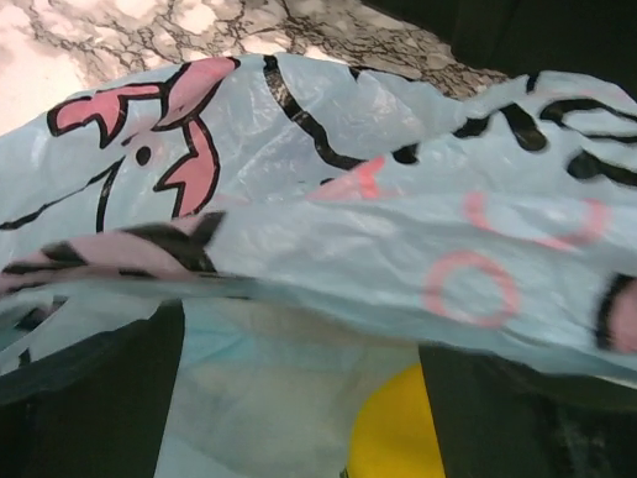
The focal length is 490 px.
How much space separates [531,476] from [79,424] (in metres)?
0.075

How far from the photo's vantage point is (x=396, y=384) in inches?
7.56

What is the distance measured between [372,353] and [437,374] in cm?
9.8

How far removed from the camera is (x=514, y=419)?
0.076 m

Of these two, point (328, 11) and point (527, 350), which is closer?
point (527, 350)

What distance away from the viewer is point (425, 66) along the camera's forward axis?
0.876 ft

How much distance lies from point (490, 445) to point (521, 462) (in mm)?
14

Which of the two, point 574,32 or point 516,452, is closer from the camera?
point 516,452

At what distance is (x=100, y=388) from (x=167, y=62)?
0.769 feet

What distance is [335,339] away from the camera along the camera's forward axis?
0.224m

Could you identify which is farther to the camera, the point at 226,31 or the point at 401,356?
the point at 226,31

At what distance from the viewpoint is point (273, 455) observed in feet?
0.690

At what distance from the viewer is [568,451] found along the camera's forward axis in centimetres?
6.0

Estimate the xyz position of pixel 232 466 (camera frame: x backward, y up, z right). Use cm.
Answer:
(-21.0, -9.9, -3.7)

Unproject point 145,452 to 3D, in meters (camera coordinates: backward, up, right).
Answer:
(-0.115, -0.051, -0.042)

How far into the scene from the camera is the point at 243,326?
8.95 inches

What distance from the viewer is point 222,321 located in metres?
0.228
